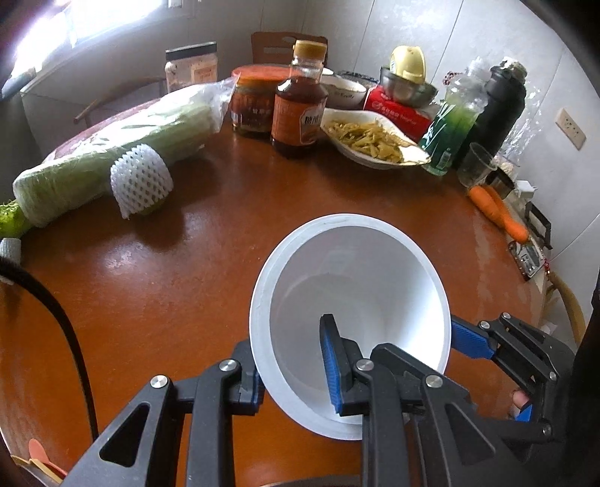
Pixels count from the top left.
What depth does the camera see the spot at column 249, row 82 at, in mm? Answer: 218 millimetres
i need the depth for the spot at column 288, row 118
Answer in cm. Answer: 22.7 centimetres
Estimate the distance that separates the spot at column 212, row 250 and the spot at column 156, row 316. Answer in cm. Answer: 7.5 centimetres
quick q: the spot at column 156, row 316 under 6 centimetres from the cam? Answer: No
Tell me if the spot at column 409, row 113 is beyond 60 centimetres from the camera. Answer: No
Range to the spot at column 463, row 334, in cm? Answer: 10.3 centimetres
